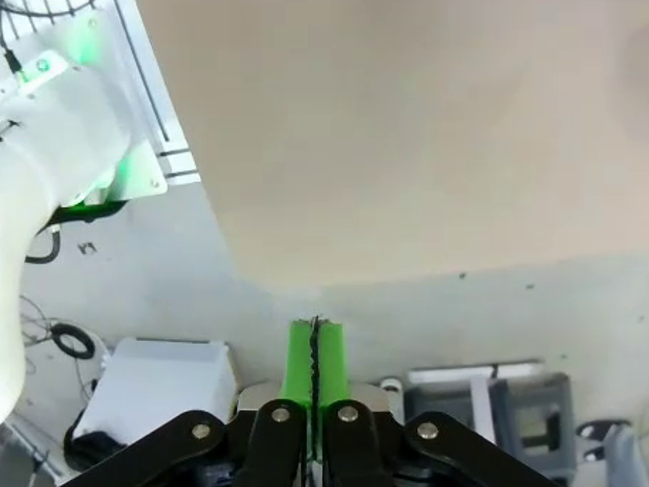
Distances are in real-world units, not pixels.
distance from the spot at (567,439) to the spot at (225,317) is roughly 1.34 m
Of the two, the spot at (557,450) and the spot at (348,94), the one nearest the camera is the spot at (348,94).
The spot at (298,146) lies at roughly 0.41 m from the camera.
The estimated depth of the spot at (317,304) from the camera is 1.69 m.
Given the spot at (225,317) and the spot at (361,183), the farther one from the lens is the spot at (225,317).
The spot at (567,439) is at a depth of 1.68 m.
